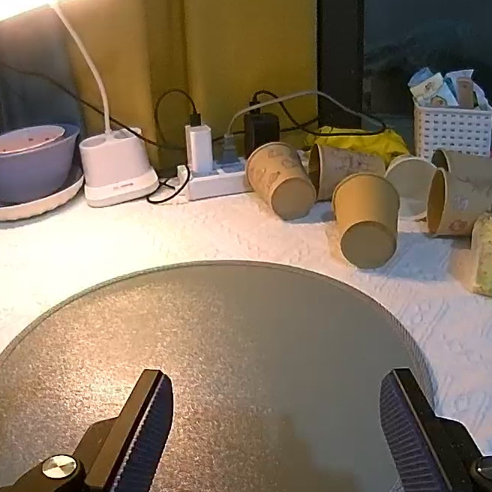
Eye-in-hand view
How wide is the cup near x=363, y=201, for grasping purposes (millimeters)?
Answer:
Approximately 55 mm.
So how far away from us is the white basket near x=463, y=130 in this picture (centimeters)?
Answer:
Close to 52.3 cm.
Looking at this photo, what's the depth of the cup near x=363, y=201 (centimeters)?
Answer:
I'd say 41.6 cm.
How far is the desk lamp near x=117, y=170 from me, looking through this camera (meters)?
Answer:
The desk lamp near x=117, y=170 sits about 0.596 m away.
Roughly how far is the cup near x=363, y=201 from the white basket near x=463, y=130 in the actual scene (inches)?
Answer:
My estimate is 8.4 in.
